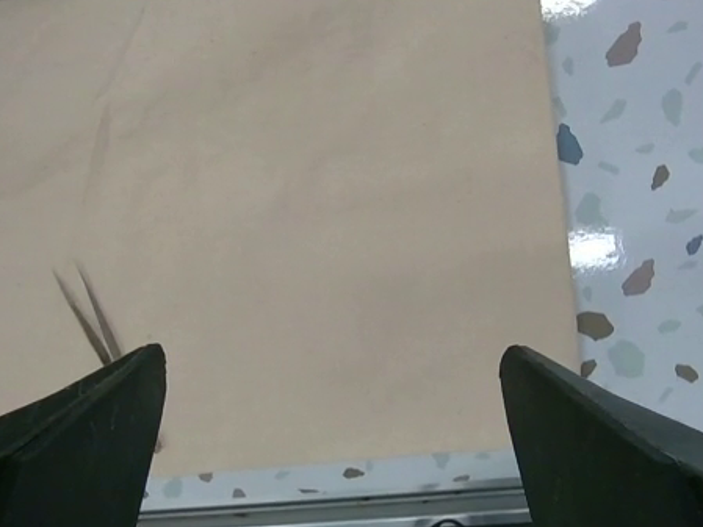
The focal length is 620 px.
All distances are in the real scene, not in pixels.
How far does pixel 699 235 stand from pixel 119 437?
30.9cm

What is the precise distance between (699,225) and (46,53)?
364 millimetres

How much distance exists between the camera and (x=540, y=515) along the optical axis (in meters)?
0.120

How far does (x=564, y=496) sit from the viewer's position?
108 mm

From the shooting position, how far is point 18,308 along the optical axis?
384 mm

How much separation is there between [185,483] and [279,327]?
13.3 centimetres

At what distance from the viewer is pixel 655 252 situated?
0.327 meters

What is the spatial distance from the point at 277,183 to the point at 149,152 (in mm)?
76

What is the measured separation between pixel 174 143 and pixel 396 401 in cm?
19.6

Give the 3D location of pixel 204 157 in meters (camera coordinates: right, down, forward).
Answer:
(-0.082, -0.059, 0.345)

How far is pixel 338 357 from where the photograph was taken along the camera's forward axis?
1.190 feet

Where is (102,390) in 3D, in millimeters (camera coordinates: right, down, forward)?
(-45, 23, 109)

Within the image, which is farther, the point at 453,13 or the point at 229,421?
the point at 229,421

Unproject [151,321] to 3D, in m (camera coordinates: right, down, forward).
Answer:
(-0.123, 0.036, 0.373)

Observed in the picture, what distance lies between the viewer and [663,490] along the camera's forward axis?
0.248ft

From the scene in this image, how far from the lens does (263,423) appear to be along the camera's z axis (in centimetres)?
37.9

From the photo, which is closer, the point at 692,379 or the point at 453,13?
the point at 453,13

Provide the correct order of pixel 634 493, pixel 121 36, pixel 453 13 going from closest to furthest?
1. pixel 634 493
2. pixel 453 13
3. pixel 121 36

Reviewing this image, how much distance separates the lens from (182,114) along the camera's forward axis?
13.42 inches

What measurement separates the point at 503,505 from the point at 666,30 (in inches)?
10.90

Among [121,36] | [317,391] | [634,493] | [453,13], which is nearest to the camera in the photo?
[634,493]

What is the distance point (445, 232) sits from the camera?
1.106 ft

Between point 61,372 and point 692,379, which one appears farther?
point 61,372
